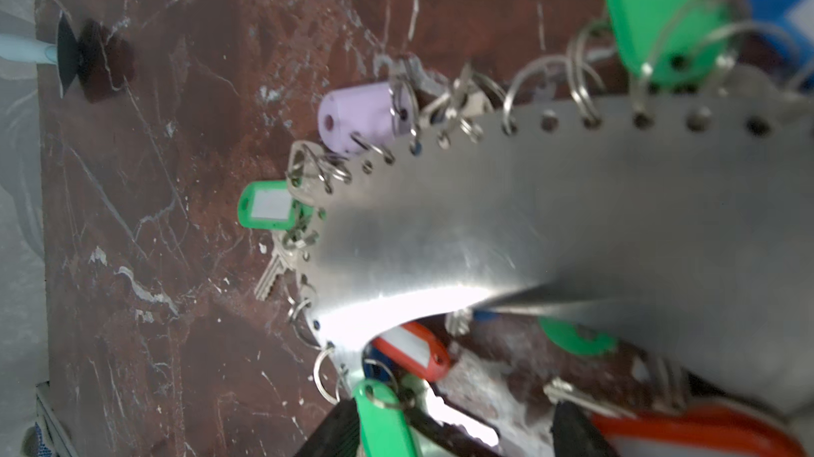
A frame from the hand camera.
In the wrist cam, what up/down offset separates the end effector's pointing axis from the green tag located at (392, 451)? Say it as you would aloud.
four centimetres down
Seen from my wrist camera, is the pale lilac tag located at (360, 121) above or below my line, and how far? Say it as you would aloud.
six centimetres up
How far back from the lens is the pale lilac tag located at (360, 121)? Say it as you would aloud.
thirteen centimetres
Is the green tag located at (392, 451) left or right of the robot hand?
left
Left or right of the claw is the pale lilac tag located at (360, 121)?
left
